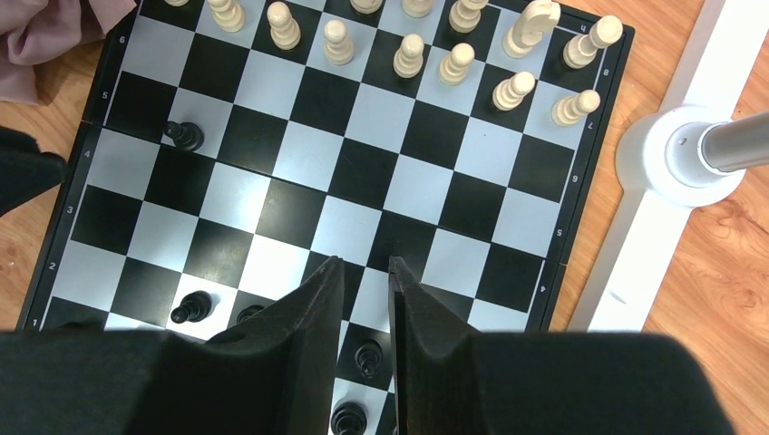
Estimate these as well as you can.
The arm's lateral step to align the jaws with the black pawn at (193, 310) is 92 mm to the left.
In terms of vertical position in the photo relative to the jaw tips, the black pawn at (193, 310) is further down.
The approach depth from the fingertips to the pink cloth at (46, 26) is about 115 mm.
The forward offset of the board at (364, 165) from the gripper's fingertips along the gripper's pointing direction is 79 mm.
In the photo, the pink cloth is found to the left of the gripper.
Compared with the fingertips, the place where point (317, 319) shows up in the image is lower.
